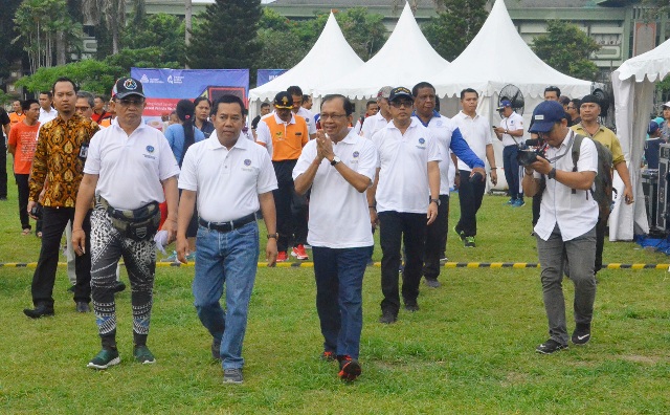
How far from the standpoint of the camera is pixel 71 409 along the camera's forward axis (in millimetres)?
6277

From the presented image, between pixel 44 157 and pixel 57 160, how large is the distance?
6.7 inches

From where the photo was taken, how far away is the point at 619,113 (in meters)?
14.1

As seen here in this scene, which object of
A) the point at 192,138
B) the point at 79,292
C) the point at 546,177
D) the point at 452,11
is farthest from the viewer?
the point at 452,11

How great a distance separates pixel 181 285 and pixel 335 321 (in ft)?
13.1

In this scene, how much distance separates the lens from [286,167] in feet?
42.4

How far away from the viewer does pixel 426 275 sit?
10.9 meters

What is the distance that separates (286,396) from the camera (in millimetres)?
6477

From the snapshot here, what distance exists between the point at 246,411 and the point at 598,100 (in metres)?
6.19

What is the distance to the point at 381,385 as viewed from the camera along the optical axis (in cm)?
673

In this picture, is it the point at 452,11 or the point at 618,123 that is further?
the point at 452,11

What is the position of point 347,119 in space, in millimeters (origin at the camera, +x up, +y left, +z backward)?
(625, -86, -7219)

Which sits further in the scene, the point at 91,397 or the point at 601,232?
the point at 601,232

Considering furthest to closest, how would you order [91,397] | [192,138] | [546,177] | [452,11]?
[452,11] > [192,138] > [546,177] > [91,397]

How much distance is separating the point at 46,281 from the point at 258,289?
2.31 metres

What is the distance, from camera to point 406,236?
9234 millimetres

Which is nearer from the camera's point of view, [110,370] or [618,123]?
[110,370]

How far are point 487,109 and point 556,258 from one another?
16.4 meters

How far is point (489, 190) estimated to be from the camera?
2483cm

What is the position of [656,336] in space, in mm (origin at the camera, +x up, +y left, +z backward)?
(-1066, -2653, -8320)

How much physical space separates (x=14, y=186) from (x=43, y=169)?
62.2 ft

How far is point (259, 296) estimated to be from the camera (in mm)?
10336

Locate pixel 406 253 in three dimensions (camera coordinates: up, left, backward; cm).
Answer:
(-42, -66, -931)
